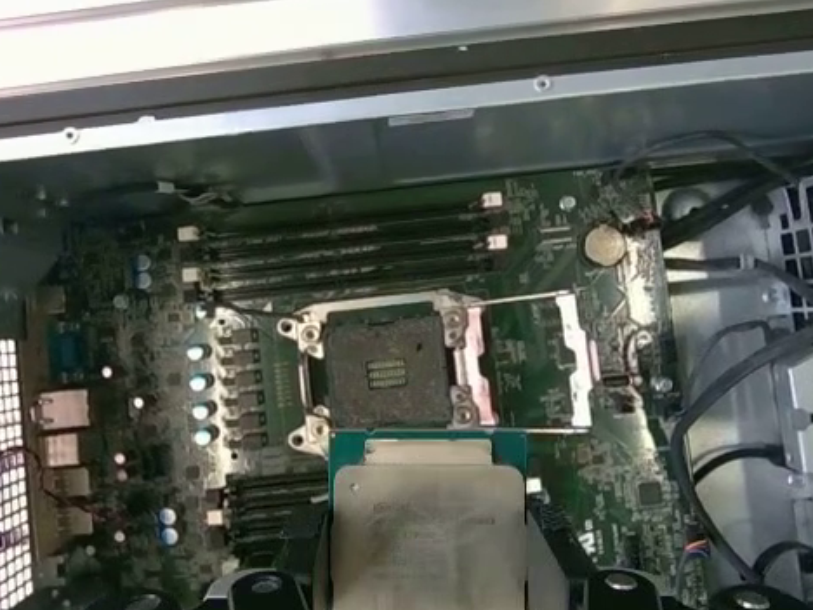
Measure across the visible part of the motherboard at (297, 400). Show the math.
Actual span ≈ 30.2 cm
Edge pixels: (40, 417), (676, 376)
Span in the image = √((676 − 40)² + (417 − 376)²) = 637 px
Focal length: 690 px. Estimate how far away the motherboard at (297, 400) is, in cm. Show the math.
Distance = focal length × actual span / span in the image = 690 × 30.2 / 637 = 32.7 cm
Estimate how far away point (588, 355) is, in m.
0.339
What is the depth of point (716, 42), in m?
0.198
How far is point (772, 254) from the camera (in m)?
0.354
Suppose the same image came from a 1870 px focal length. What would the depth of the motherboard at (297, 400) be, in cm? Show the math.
Distance = focal length × actual span / span in the image = 1870 × 30.2 / 637 = 88.7 cm
